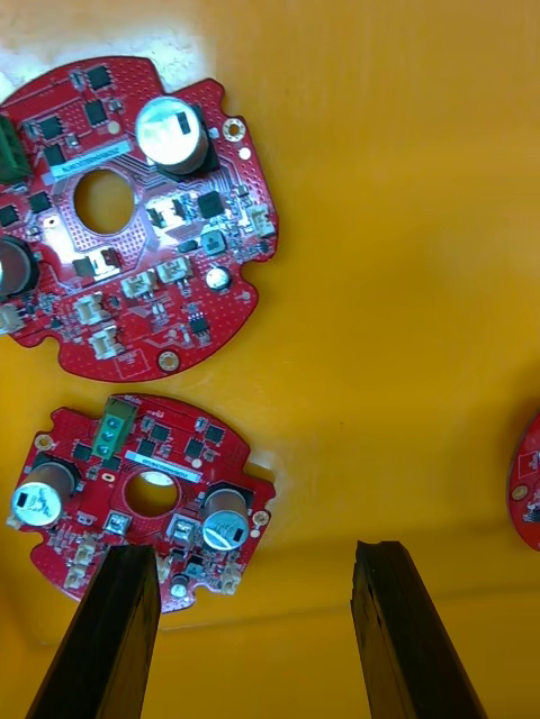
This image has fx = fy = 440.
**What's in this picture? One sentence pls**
Red, roughly round circuit boards lie on a yellow-orange surface, with two dark gripper fingers at the bottom of the frame.

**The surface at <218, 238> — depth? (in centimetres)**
Somewhere near 12.3 cm.

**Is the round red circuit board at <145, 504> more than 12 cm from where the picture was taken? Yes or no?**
Yes.

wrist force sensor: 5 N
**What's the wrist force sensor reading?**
5 N

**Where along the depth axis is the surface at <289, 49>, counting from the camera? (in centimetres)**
I'd say 12.0 cm.

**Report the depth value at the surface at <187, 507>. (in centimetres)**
Around 16.6 cm.

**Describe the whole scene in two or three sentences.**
Two red circuit boards with central holes sit on the left of a glossy yellow-orange surface, and part of another red board shows at the right edge. The boards carry silver cylindrical components, small black chips, white connectors and green terminal blocks. Two dark gripper fingers reach in from the bottom, and the middle of the surface is mostly empty.

